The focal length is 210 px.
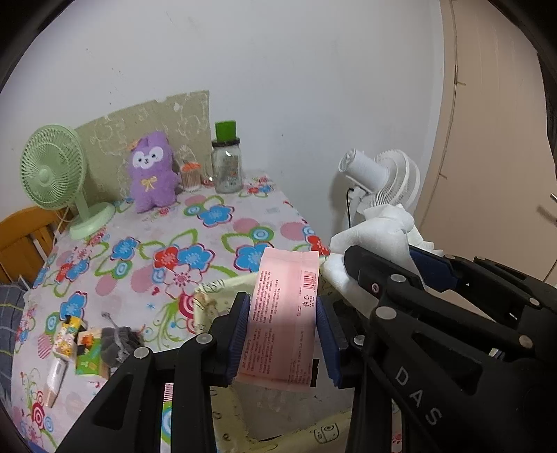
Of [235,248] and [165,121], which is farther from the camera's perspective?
[165,121]

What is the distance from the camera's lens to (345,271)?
132 mm

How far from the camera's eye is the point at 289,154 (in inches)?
27.27

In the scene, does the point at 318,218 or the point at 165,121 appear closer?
the point at 165,121

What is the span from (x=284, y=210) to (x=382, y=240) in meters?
0.39

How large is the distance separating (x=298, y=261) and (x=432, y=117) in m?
1.15

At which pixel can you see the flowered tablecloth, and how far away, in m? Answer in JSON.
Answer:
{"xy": [157, 251], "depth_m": 0.366}

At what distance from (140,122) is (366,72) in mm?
786

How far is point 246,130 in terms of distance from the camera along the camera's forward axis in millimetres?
594

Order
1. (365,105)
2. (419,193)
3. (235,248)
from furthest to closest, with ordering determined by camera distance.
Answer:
(419,193), (365,105), (235,248)

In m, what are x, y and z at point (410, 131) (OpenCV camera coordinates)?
(0.614, -0.529, 0.779)

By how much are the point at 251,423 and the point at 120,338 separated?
179 millimetres

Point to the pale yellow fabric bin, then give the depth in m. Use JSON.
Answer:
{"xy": [209, 296], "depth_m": 0.186}

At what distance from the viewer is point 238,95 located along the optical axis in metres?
0.52

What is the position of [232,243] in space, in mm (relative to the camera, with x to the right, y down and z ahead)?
(-89, 0, 388)

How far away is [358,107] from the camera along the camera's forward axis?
2.130 ft

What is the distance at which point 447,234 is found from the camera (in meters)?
0.87

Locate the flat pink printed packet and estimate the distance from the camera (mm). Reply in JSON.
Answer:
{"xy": [284, 314], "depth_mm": 117}

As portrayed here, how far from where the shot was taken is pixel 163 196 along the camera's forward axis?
481 millimetres

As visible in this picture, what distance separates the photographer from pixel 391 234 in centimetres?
10.5
